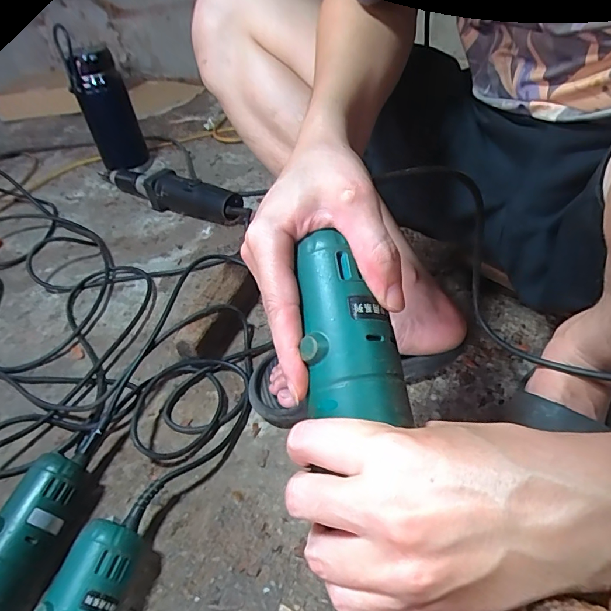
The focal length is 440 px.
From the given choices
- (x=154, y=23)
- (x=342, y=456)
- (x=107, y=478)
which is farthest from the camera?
(x=154, y=23)

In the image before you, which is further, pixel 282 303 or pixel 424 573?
pixel 282 303

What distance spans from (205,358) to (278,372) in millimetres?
101

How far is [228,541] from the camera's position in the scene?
0.39 metres

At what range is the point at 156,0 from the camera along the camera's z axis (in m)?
1.28

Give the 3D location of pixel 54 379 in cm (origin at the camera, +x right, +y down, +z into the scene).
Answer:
(-32.0, 9.5, 55.6)

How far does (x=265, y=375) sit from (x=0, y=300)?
0.47 metres

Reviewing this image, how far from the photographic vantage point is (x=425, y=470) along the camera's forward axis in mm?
165

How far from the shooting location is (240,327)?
0.58m

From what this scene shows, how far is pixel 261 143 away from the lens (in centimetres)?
48.2

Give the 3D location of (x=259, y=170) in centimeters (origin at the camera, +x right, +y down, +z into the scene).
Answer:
(-9.9, -28.7, 92.5)

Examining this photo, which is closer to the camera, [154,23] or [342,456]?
[342,456]

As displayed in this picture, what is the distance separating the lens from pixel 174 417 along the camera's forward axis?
0.50 m

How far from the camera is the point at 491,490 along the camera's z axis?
16.2 cm

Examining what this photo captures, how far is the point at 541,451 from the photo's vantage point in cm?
17.4

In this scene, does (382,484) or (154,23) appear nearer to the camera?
(382,484)

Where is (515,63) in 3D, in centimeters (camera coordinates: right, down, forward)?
(17.8, -20.5, 36.9)

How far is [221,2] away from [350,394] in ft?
1.46

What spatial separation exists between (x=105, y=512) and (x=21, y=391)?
22.3cm

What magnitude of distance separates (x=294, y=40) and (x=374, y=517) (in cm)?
45.6

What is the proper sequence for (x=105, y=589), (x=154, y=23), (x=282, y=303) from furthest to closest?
1. (x=154, y=23)
2. (x=105, y=589)
3. (x=282, y=303)

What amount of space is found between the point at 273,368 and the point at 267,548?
0.596ft

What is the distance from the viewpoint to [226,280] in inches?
23.14
